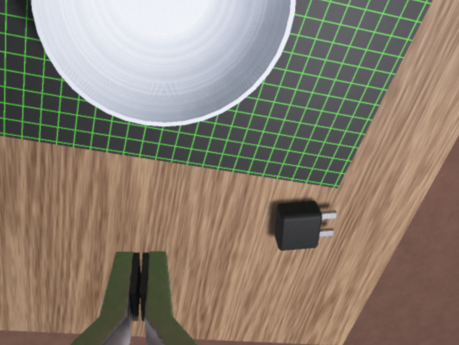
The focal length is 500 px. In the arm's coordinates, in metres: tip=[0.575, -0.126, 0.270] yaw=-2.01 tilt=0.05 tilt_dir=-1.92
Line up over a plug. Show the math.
Plug: pixel (300, 225)
Going straight down, the gripper lands at: (144, 0)
Error right in the image: about 0.134 m
Error up in the image: about -0.194 m
Image right, in the arm's axes = (cos(yaw), sin(yaw)) = (cos(-2.01), sin(-2.01)) = (-0.425, -0.905)
Image up, in the arm's axes = (-sin(yaw), cos(yaw)) = (0.905, -0.425)
Move = error right * image right + error up * image up = 0.134 * (-0.425, -0.905) + (-0.194) * (0.905, -0.425) = (-0.233, -0.039) m
Target = tip + move = (0.575, -0.126) + (-0.233, -0.039) = (0.342, -0.165) m
Length of the move = sqrt((-0.233)^2 + (-0.039)^2) = 0.236 m
Lined up before moving (within 0.02 m)? 0.236 >= 0.02, so no
